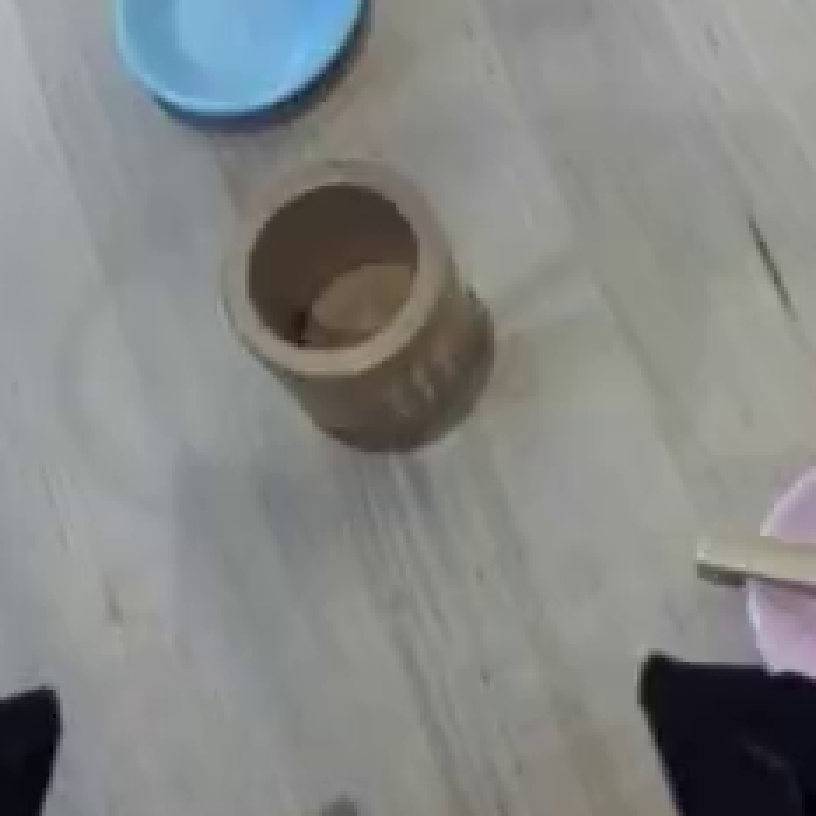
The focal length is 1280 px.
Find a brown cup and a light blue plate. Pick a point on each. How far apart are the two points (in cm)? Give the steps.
Brown cup: pixel (344, 295), depth ≈ 35.9 cm
Light blue plate: pixel (236, 29), depth ≈ 39.5 cm
Difference in the image plane ≈ 9.6 cm
Depth difference = 39.5 − 35.9 = 3.6 cm
Total distance = √(difference in the image plane² + depth difference²) = √(9.6² + 3.6²) = 10.3 cm
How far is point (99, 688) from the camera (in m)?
0.37
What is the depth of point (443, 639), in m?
0.35
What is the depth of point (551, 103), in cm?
37.4
